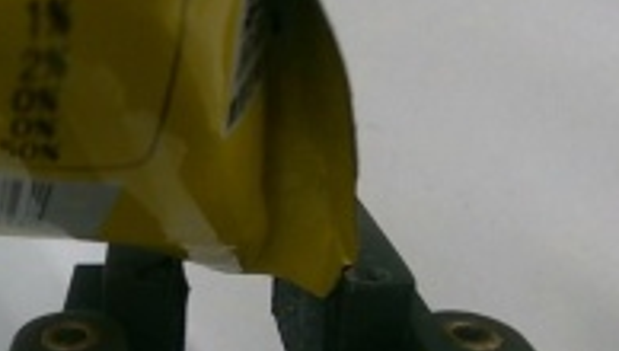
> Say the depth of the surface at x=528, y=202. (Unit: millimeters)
Around 173 millimeters.
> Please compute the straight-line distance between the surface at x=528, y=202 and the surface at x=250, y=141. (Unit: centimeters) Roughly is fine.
Estimated: 13 centimeters.
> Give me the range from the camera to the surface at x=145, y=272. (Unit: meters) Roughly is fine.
About 0.08 meters from the camera.
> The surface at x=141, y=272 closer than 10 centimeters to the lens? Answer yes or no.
yes
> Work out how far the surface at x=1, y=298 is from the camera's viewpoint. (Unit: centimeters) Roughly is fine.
It's roughly 13 centimeters from the lens.
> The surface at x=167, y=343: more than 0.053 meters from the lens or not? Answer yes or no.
yes
